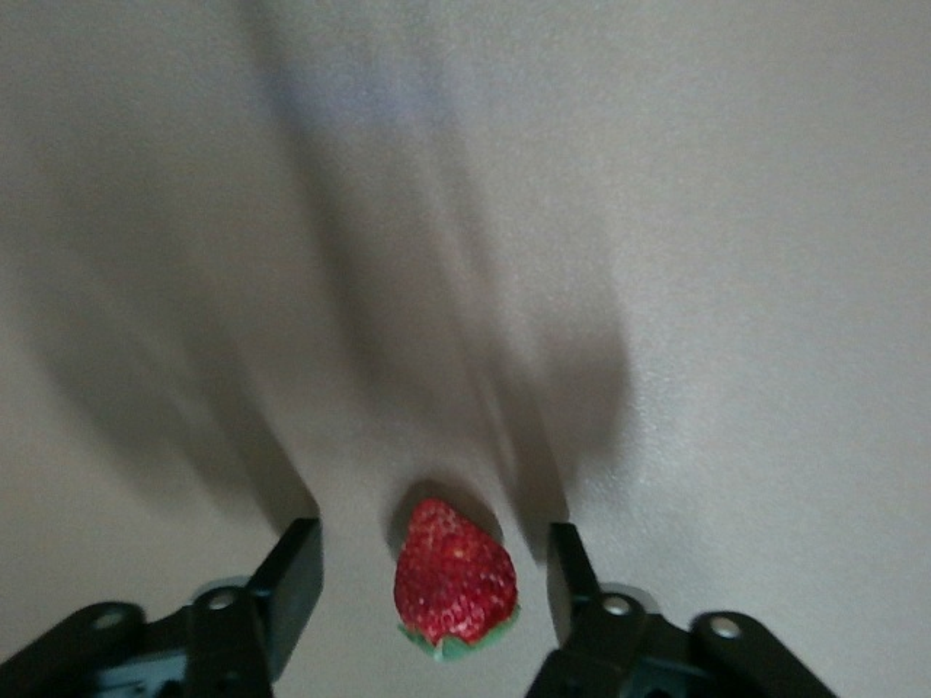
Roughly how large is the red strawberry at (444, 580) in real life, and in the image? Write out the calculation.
Real span ≈ 3.1 cm
Opposite edges: (405, 541), (496, 633)
Span in the image = √((496 − 405)² + (633 − 541)²) = 129 px
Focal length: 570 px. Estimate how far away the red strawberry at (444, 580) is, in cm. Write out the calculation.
Distance = focal length × real span / span in the image = 570 × 3.1 / 129 = 13.7 cm
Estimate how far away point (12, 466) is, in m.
0.143
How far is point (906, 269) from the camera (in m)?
0.126
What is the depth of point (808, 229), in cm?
12.3
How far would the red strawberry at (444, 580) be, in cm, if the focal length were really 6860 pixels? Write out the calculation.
Distance = focal length × real span / span in the image = 6860 × 3.1 / 129 = 164.9 cm
